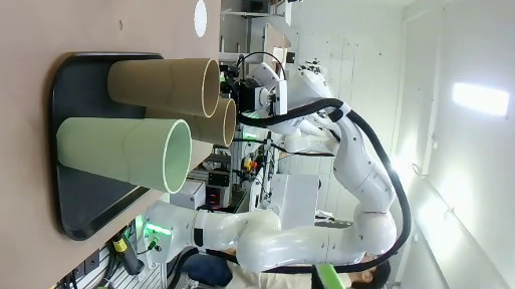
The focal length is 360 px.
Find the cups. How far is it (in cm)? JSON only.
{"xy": [125, 154], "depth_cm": 38.7}
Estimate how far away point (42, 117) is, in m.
0.405
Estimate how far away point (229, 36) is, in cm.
419.1
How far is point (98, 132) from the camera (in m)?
0.405
